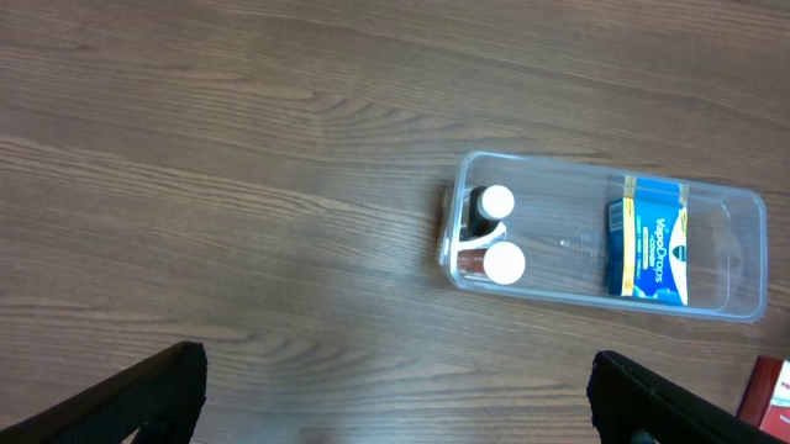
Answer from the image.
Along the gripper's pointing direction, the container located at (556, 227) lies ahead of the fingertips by 14.2 in.
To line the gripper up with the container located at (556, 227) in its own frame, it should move 7.6 in to the right and 5.7 in down.
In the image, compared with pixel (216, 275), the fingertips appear lower.
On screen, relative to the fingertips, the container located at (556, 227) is higher.
